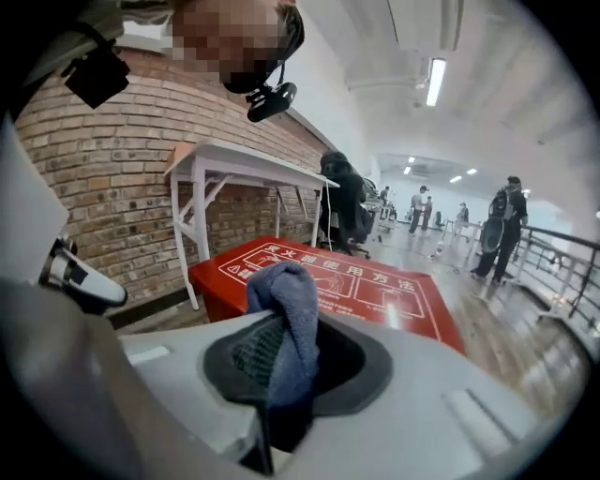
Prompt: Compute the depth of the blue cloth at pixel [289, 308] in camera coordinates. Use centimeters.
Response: approx. 8.6 centimeters

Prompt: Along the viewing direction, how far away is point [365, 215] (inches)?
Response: approx. 54.5 inches

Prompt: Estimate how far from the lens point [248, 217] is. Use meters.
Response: approx. 1.071 meters

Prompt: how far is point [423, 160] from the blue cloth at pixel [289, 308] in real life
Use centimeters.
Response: approx. 473.4 centimeters

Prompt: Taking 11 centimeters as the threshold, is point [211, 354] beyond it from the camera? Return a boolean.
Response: false

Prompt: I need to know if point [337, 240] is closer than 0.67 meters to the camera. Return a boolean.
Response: false

